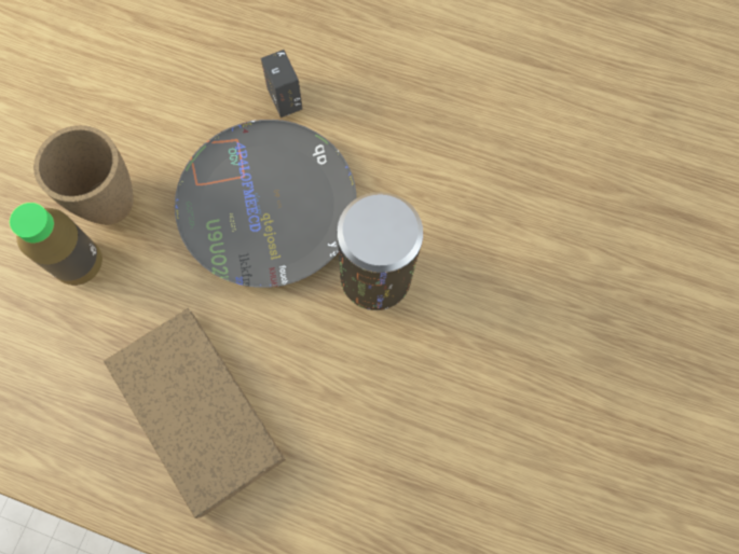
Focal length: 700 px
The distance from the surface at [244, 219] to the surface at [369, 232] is 17.6 centimetres.
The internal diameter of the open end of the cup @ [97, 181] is 6.3 centimetres.
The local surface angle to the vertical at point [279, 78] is 90°.
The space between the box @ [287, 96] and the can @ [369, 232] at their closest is 15.7 centimetres.
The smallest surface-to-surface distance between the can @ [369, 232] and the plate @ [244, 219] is 0.7 centimetres.
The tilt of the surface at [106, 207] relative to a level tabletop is 84°.
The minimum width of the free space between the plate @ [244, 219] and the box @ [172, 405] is 4.0 centimetres.
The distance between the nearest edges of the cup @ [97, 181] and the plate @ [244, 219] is 3.9 centimetres.
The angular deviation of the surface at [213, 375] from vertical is 90°.
